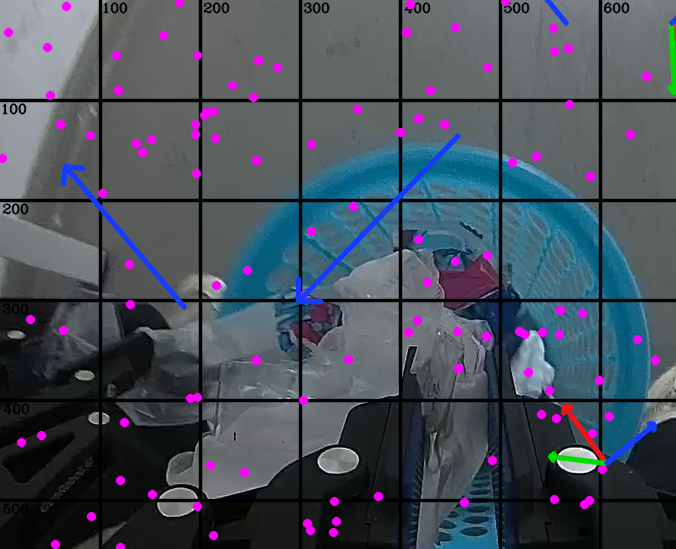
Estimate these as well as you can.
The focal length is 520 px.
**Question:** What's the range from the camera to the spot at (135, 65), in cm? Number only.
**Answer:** 78.6

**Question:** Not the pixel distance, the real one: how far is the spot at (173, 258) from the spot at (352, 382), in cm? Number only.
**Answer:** 57.8

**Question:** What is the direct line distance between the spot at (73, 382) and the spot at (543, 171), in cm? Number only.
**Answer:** 50.8

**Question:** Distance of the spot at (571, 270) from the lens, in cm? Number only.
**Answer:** 31.9

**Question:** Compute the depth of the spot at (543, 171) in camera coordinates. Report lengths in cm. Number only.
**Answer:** 53.2

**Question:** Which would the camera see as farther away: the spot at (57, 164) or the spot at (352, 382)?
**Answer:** spot at (57, 164)

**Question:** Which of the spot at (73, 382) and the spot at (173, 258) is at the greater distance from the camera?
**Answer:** spot at (173, 258)

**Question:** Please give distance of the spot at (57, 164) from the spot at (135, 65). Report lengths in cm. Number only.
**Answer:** 20.8

